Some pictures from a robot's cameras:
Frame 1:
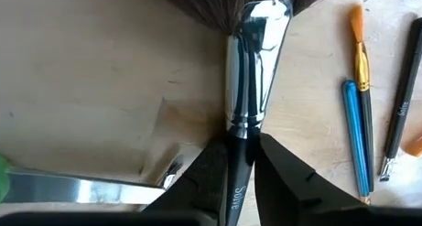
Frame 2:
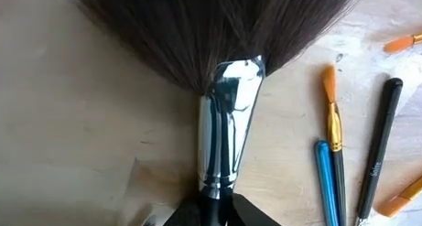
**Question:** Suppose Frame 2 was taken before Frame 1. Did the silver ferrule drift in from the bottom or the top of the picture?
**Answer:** the bottom

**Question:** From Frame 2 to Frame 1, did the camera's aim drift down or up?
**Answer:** down

